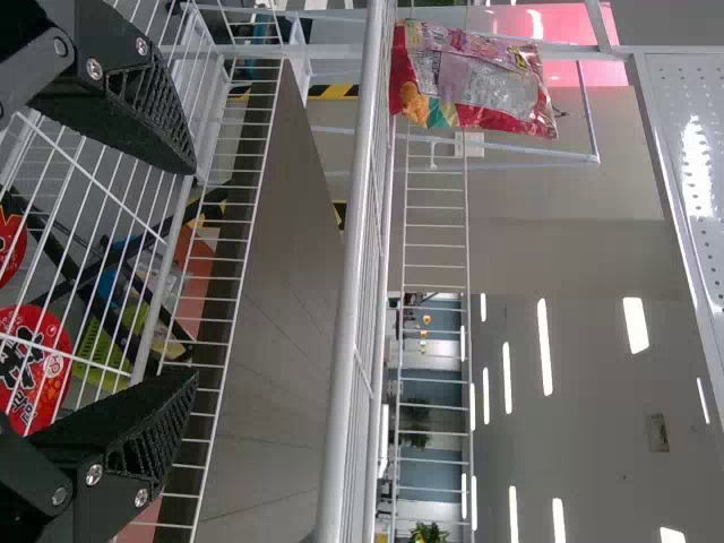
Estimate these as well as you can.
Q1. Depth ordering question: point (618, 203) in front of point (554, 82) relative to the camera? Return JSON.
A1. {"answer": true}

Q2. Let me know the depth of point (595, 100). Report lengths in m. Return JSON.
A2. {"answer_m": 1.83}

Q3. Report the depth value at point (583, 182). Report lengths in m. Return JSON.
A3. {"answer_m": 1.67}

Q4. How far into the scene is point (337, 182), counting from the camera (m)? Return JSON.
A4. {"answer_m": 1.77}

